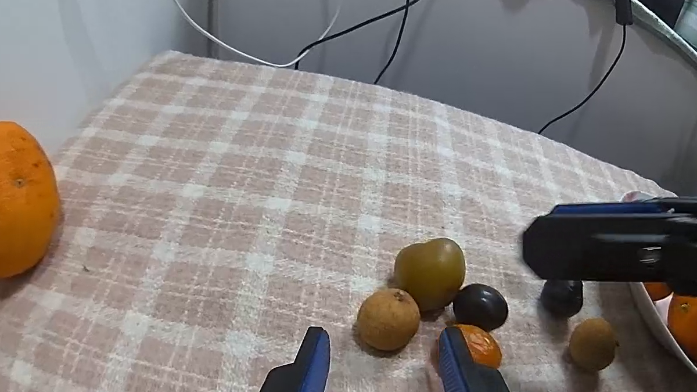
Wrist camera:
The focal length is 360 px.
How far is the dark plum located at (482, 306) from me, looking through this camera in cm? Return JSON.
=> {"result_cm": 14.9}
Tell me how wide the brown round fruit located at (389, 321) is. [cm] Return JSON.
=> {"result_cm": 2.4}
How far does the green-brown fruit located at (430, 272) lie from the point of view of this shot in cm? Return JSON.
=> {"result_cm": 14.9}
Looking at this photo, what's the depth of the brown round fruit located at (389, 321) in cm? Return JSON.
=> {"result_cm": 13.5}
